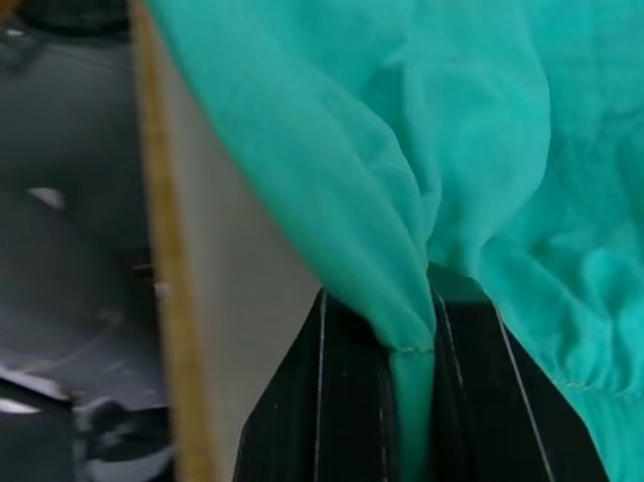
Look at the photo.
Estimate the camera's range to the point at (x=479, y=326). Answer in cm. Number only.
6.8

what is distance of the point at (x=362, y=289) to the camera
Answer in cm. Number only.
7.2

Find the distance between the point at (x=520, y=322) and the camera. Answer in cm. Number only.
10.0

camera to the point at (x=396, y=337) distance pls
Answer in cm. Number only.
6.9

